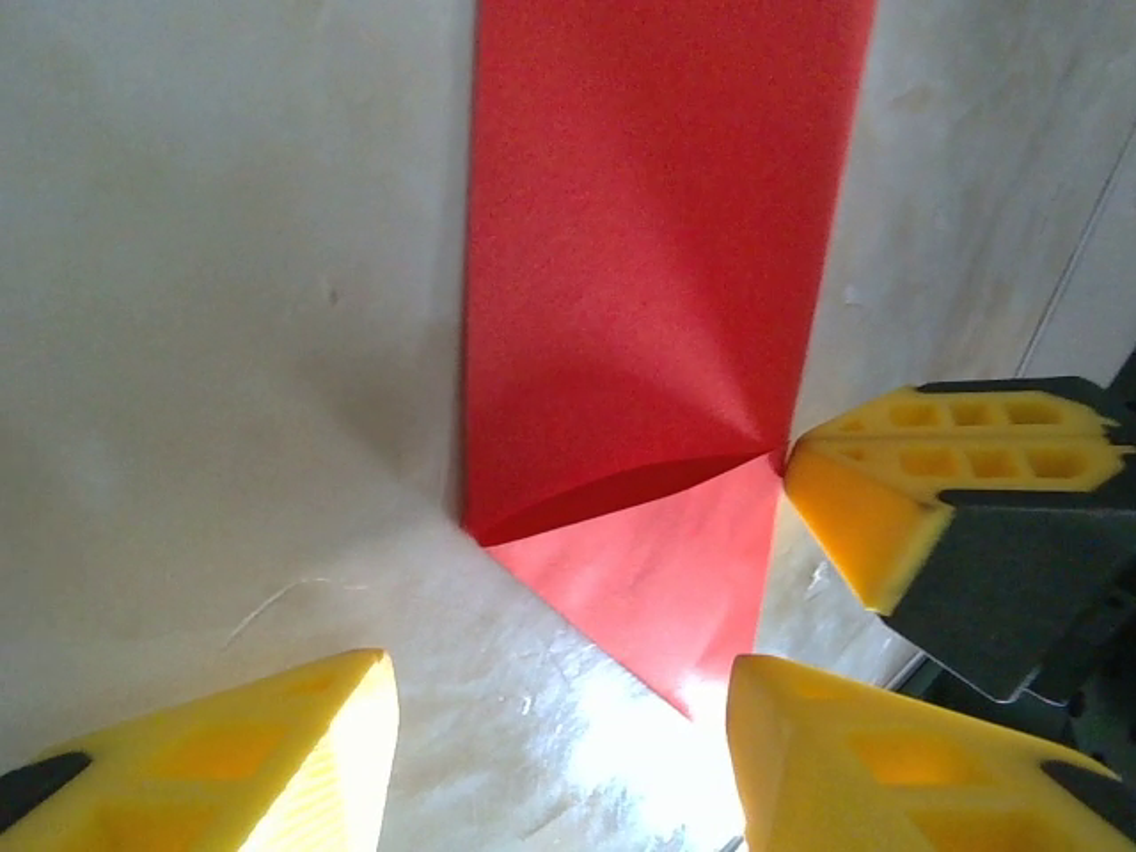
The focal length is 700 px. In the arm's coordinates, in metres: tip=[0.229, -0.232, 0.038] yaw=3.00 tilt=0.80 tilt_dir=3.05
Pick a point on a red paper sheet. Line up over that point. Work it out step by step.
Red paper sheet: pixel (661, 141)
Spot straight below the gripper: (449, 605)
Error right in the picture ~ 0.043 m
Error up in the picture ~ 0.067 m
Picture right, in the arm's axes = (cos(yaw), sin(yaw)) = (cos(3.00), sin(3.00)) = (-0.990, 0.141)
Picture up, in the arm's axes = (-sin(yaw), cos(yaw)) = (-0.141, -0.990)
Move = error right * picture right + error up * picture up = 0.043 * (-0.990, 0.141) + 0.067 * (-0.141, -0.990) = (-0.052, -0.060) m
Goal = tip + move = (0.229, -0.232) + (-0.052, -0.060) = (0.177, -0.292) m
Distance to move = sqrt((-0.052)**2 + (-0.060)**2) = 0.079 m
Already lined up (within 0.02 m)? 0.079 >= 0.02, so no
